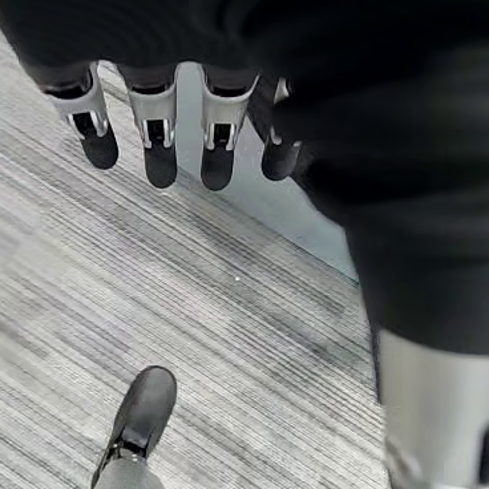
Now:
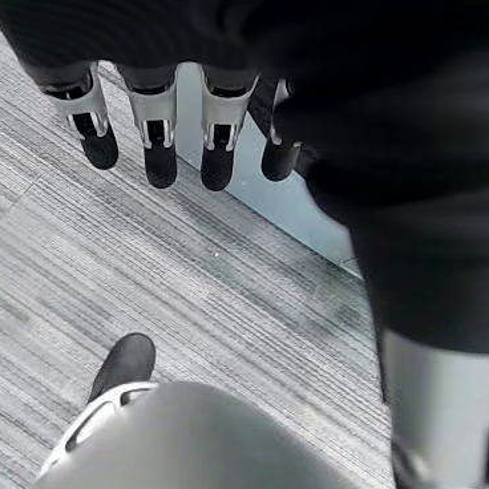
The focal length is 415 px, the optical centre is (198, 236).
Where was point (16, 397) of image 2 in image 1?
[39, 436]
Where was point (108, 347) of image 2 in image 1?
[128, 381]
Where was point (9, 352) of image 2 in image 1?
[30, 390]
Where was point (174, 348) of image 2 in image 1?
[196, 380]
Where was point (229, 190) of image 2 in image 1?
[248, 209]
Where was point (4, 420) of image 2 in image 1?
[28, 460]
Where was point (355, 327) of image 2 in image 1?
hidden
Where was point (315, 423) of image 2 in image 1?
[347, 456]
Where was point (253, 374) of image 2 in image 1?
[279, 404]
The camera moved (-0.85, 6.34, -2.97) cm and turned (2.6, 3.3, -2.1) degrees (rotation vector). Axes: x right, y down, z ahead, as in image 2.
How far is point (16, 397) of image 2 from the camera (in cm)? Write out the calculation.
Match in image 1: (39, 436)
Lens distortion: small
With the camera's turn undone = (39, 436) rotated by (-2.6, -3.3, 2.1) degrees = (-1, 458)
Parallax in y = 458 - 397 = 61 px
Pixels from centre = 458 - 236 = 222 px
Depth = (focal length * move down - pixels from centre * move ahead) / parallax = (415 * 6.34 - 222 * (-2.97)) / 61 = (2631.1 - (-659.34)) / 61 = 3290.44 / 61 = 53.9 cm
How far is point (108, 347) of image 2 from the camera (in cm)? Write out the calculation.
Match in image 1: (128, 381)
Lens distortion: small
With the camera's turn undone = (128, 381) rotated by (-2.6, -3.3, 2.1) degrees = (96, 401)
Parallax in y = 401 - 347 = 54 px
Pixels from centre = 401 - 236 = 165 px
Depth = (focal length * move down - pixels from centre * move ahead) / parallax = (415 * 6.34 - 165 * (-2.97)) / 54 = (2631.1 - (-490.05)) / 54 = 3121.15 / 54 = 57.8 cm
